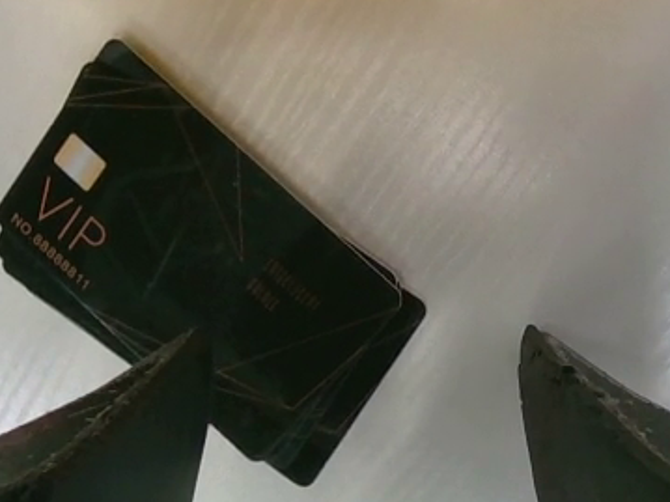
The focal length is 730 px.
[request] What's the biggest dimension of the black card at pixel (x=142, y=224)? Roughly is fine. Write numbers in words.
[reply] four inches
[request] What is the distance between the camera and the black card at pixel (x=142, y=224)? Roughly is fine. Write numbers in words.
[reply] six inches
